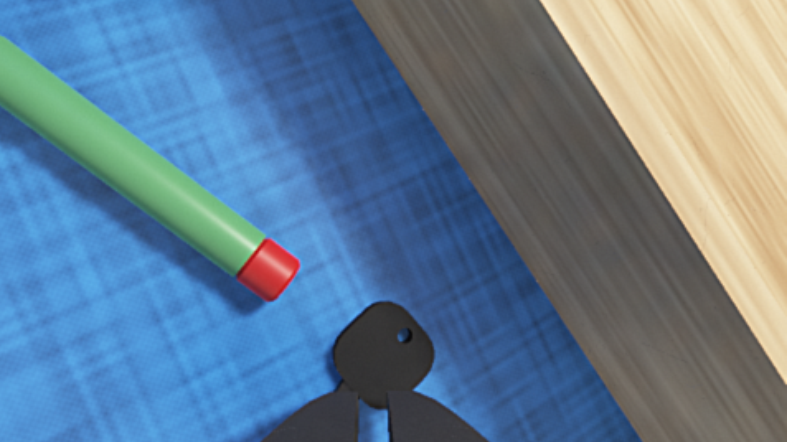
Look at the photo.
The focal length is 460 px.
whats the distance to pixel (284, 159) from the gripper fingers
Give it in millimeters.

The gap is 64 millimeters.

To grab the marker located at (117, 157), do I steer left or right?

That's left.

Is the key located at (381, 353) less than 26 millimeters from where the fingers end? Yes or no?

yes

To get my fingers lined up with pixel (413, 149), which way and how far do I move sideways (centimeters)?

That's 1.1 centimeters right.

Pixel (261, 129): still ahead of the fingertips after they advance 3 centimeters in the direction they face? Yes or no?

no

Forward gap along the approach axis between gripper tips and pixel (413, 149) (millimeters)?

22 millimeters ahead.

